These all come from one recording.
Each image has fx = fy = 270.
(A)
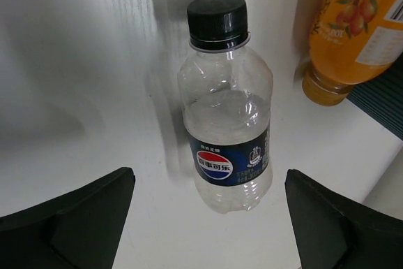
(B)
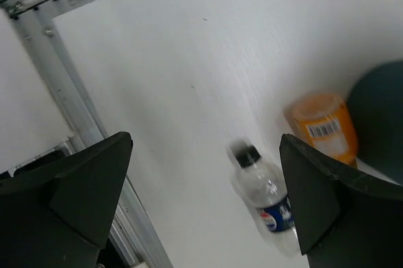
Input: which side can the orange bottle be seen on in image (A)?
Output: Right
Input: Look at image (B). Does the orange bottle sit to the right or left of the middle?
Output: Right
